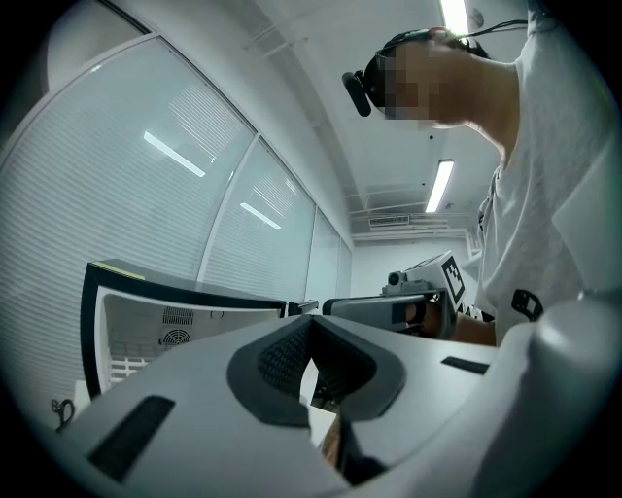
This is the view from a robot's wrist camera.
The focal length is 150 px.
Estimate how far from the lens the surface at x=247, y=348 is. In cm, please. 6 cm
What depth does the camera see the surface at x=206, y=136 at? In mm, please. 625 mm
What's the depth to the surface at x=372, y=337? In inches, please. 3 in
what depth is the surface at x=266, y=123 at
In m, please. 1.02 m
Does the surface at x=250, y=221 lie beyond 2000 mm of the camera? No
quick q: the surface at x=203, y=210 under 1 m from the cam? Yes
